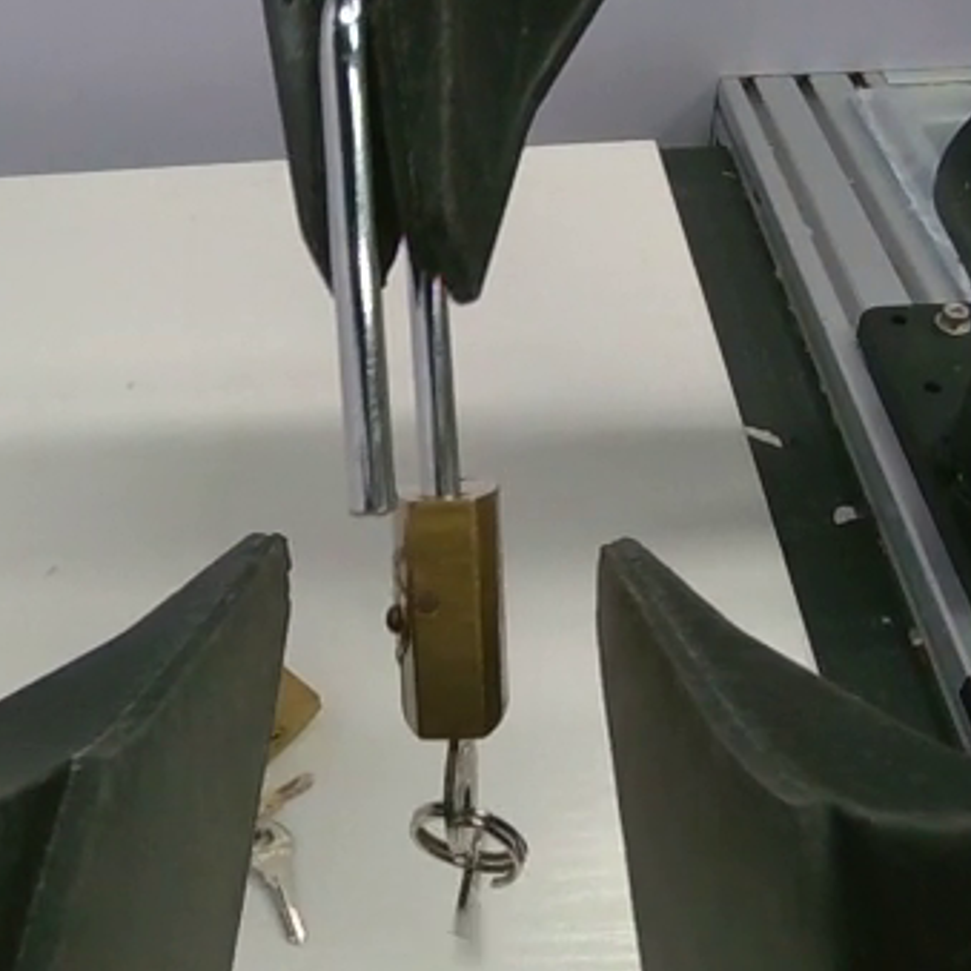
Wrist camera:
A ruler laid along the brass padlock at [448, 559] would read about 2.6 cm.
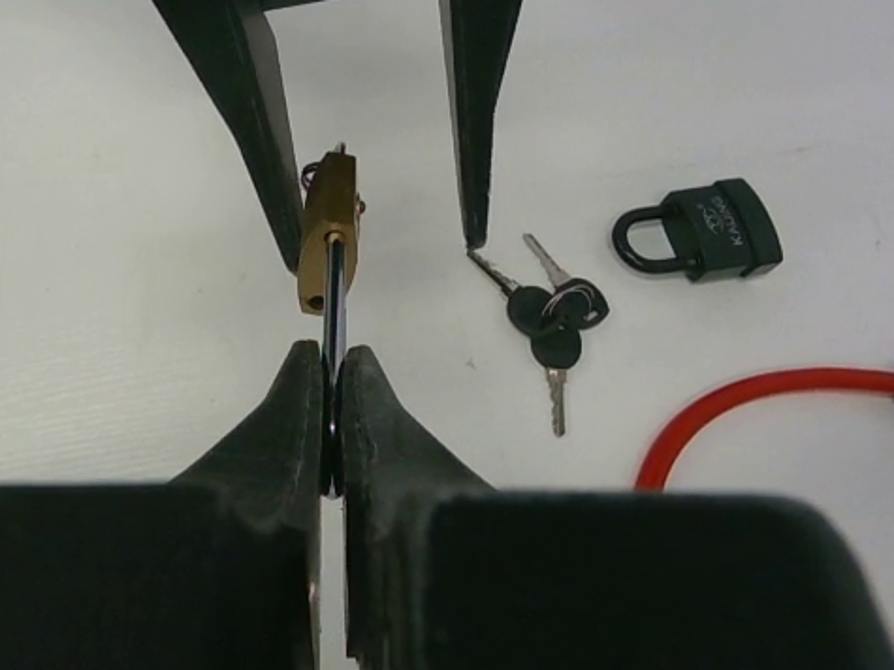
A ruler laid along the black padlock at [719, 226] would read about 8.6 cm.
